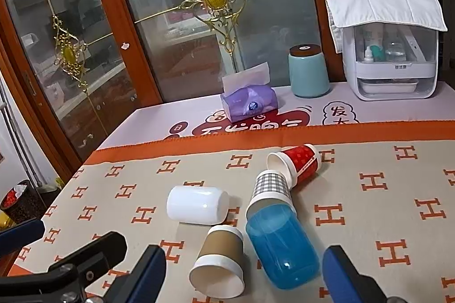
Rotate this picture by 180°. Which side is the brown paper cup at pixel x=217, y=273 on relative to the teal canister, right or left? Right.
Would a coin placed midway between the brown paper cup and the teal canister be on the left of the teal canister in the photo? Yes.
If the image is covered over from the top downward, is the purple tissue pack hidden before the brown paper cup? Yes.
